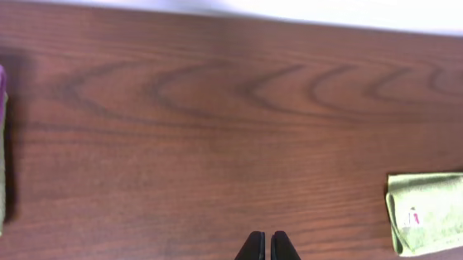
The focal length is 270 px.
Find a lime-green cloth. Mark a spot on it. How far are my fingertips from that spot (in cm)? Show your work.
Where the fingertips would meet: at (263, 244), depth ≈ 9.5 cm
Lime-green cloth: at (455, 209), depth ≈ 41.3 cm
Forward = object depth − fingertip depth = 41.3 − 9.5 = 31.8 cm
Right of the fingertips ≈ 29.4 cm
Down from the fingertips ≈ 6.0 cm
Distance = √(forward² + right² + down²) = √(31.8² + 29.4² + 6.0²) = 43.7 cm
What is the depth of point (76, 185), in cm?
26.8
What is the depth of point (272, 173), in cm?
33.8
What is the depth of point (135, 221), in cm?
27.9
